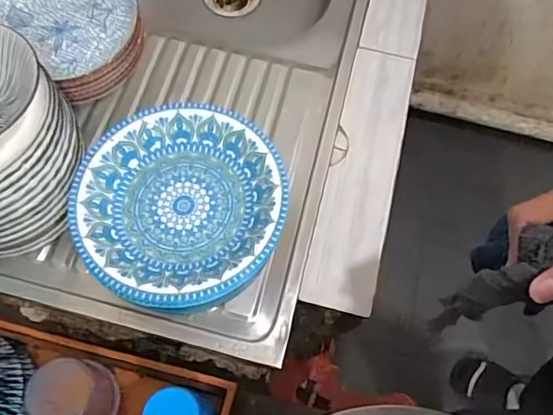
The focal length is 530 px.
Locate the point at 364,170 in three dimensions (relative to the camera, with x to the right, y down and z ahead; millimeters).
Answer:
(116, -49, 708)

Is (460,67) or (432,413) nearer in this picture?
(432,413)

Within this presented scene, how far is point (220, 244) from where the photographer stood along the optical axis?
563 mm

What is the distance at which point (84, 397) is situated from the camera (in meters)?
0.557

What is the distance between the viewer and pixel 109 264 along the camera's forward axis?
0.534 meters

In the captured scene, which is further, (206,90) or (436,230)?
(436,230)

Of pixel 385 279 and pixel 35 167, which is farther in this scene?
pixel 385 279

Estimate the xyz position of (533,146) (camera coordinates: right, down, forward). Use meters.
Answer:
(0.729, -0.174, 1.533)

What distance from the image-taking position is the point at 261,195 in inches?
22.57

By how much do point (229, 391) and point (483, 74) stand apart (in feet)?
3.967

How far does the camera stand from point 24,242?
599 mm

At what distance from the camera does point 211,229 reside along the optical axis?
574mm

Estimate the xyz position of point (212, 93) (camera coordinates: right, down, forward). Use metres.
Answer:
(-0.098, -0.175, 0.809)

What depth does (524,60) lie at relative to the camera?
1.409 meters

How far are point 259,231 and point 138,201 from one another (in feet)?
0.473

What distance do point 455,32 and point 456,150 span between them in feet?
1.082

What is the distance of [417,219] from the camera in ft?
4.857

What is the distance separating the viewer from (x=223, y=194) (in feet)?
1.936

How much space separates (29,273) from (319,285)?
35.0cm

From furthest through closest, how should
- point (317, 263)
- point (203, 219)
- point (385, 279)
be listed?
point (385, 279), point (317, 263), point (203, 219)

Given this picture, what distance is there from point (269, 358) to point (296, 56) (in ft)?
1.873

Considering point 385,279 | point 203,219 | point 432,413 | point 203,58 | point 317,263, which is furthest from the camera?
point 385,279

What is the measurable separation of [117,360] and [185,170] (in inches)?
9.31
